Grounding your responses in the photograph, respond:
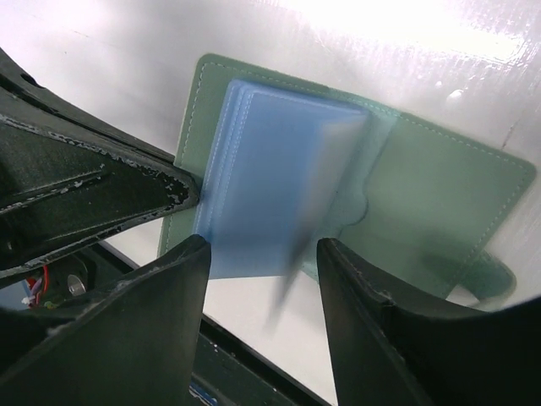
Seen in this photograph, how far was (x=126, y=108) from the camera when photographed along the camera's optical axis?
0.801ft

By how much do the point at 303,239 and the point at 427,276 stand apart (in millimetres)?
64

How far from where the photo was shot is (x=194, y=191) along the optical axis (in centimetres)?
13.7

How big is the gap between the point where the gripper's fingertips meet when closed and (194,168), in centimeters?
4.4

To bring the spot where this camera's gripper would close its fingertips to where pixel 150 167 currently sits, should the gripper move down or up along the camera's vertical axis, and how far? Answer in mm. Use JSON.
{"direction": "up", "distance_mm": 31}

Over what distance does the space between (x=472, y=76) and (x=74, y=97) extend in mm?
281

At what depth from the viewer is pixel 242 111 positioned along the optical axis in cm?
12.1

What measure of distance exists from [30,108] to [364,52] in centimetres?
13.9

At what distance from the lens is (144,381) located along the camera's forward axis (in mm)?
73

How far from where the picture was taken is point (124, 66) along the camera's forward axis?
234 millimetres

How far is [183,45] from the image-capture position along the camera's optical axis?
20.4 centimetres

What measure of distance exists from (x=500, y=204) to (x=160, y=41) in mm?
211

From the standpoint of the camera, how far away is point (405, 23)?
0.467ft

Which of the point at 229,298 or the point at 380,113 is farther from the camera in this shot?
the point at 229,298

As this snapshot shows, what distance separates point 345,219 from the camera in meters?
0.179

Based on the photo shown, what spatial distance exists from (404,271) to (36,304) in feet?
1.404

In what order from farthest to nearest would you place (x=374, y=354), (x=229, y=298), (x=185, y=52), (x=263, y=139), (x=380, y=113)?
(x=229, y=298), (x=185, y=52), (x=380, y=113), (x=263, y=139), (x=374, y=354)

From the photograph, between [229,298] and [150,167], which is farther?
[229,298]

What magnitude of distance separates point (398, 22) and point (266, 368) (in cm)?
23.3

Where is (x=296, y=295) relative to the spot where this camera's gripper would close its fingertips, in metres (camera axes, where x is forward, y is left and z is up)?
(0.061, -0.020, -0.042)

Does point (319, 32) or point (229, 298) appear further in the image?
point (229, 298)

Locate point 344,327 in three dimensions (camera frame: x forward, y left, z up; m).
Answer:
(0.098, -0.022, -0.038)

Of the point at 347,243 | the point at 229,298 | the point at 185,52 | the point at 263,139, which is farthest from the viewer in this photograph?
the point at 229,298

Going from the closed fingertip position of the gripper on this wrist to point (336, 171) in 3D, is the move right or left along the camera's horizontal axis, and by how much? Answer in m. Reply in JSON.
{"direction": "right", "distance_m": 0.036}

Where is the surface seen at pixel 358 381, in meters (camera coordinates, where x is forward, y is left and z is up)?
(0.083, -0.023, -0.045)

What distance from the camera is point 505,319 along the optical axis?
37 millimetres

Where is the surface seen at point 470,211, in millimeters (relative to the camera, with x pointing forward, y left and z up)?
(148, -91, -5)
